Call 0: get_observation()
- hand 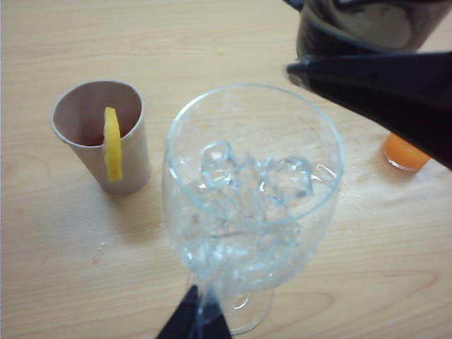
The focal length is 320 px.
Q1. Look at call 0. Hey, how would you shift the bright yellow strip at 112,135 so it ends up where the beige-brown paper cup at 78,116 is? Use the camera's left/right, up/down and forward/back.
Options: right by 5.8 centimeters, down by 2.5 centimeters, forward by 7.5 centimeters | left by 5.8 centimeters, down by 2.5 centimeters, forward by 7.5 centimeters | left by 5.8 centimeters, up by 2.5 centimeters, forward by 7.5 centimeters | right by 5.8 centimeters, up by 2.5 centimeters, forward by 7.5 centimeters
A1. left by 5.8 centimeters, up by 2.5 centimeters, forward by 7.5 centimeters

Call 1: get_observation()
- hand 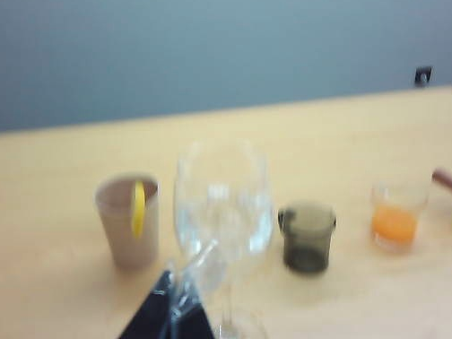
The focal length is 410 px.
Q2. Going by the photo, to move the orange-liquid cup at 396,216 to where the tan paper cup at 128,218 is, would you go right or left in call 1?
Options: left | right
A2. left

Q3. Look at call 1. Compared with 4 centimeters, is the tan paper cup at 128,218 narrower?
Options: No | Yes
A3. No

